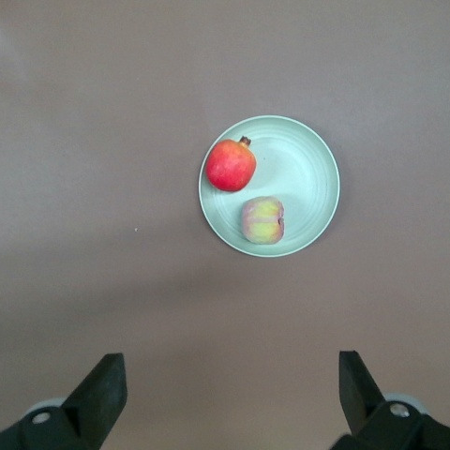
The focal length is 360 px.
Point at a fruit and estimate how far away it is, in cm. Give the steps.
Pixel: (232, 161)
Edges: (230, 140), (230, 190)
Span in the image = 190 − 140 = 50 px
Real span ≈ 7.5 cm
Distance = focal length × real span ÷ span in the image = 360 × 7.5 ÷ 50 = 54.0 cm
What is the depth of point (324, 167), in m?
0.59
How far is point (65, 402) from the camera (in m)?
0.11
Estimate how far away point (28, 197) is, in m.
0.61
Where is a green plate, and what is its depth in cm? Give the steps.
Pixel: (296, 168)
Edges: (269, 115), (269, 256)
Span in the image = 256 − 115 = 141 px
Real span ≈ 22.7 cm
Distance = focal length × real span ÷ span in the image = 360 × 22.7 ÷ 141 = 58.0 cm
